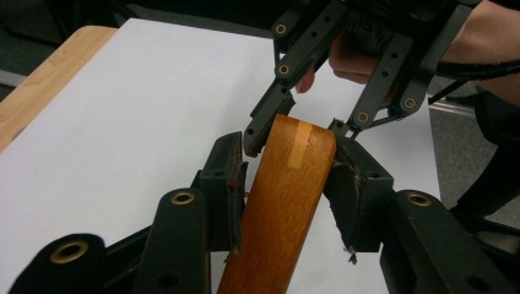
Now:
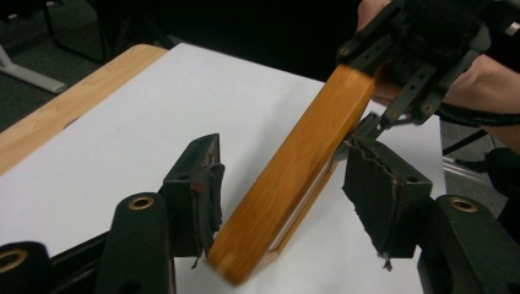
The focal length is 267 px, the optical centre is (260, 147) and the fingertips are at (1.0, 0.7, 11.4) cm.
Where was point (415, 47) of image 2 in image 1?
[379, 11]
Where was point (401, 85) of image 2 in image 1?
[372, 57]
